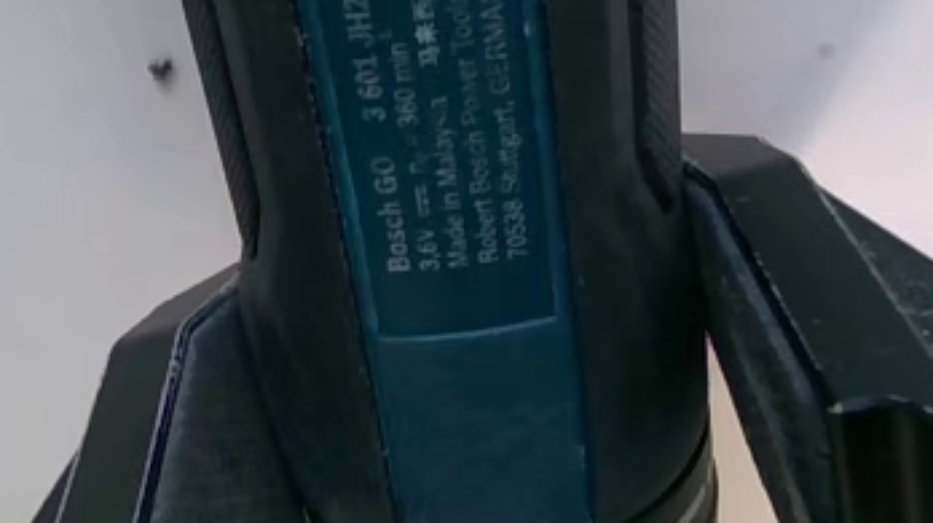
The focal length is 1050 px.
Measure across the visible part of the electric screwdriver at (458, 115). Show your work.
True size ~ 3.2 cm
Edge pixels: (217, 132), (677, 100)
Size in pixels = sqrt((677 - 217)**2 + (132 - 100)**2) = 461 px
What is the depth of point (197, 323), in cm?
8.3
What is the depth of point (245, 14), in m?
0.07
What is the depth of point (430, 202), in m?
0.07
